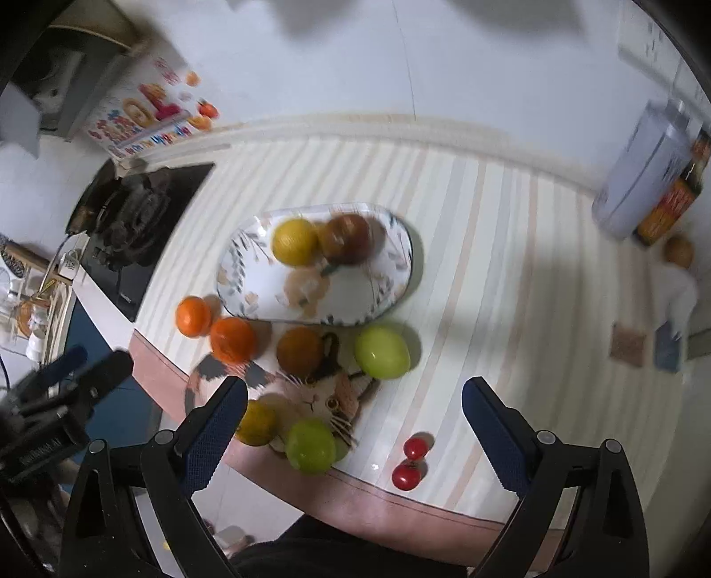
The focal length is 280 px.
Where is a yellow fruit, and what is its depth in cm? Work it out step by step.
Pixel: (294, 241)
Opposite edges: (291, 218), (298, 267)
Size in the image = √((298 − 291)² + (267 − 218)²) = 49 px
True size ≈ 6.0 cm
Distance from the camera = focal length × true size / size in the image = 280 × 6.0 / 49 = 34.3 cm
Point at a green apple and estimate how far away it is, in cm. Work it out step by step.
Pixel: (382, 351)
Opposite edges: (374, 324), (388, 380)
Size in the image = √((388 − 374)² + (380 − 324)²) = 58 px
True size ≈ 5.8 cm
Distance from the camera = focal length × true size / size in the image = 280 × 5.8 / 58 = 28.0 cm
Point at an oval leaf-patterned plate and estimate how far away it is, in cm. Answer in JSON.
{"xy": [356, 294], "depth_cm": 33.0}
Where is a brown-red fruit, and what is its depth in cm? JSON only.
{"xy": [347, 238], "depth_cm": 29.9}
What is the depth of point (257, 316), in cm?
33.6
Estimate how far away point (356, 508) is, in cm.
25.8
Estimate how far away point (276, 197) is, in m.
0.429
